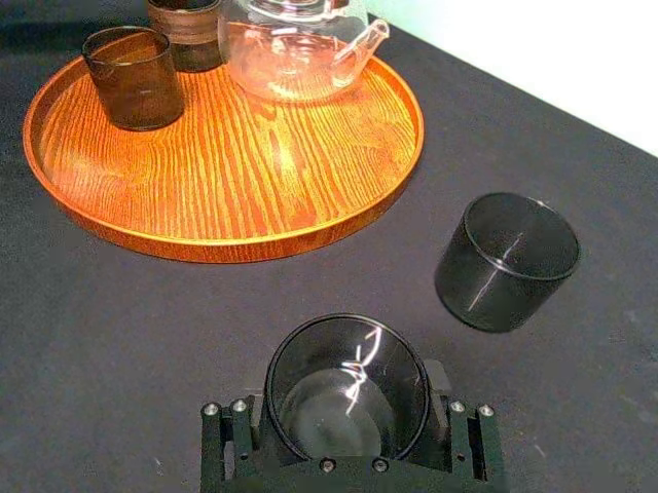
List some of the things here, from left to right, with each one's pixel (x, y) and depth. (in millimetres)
round wooden tray: [240, 177], 315 mm
clear glass teapot: [287, 50], 344 mm

